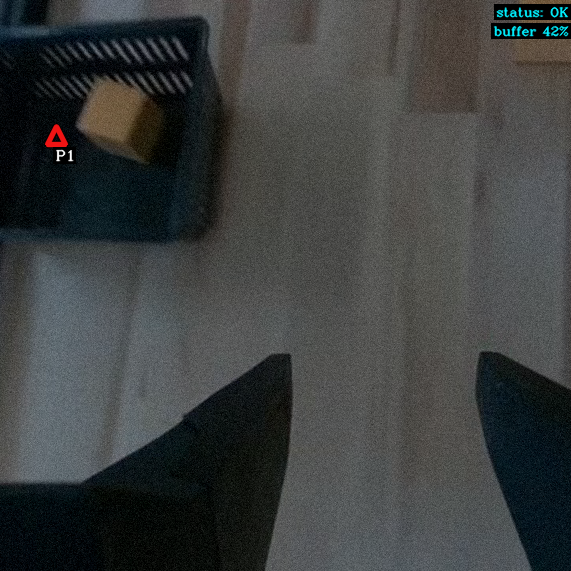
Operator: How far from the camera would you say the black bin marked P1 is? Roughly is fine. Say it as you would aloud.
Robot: Twelve inches
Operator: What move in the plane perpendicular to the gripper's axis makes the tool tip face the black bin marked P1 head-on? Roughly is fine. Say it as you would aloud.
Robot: Left: seven inches / up: one inch
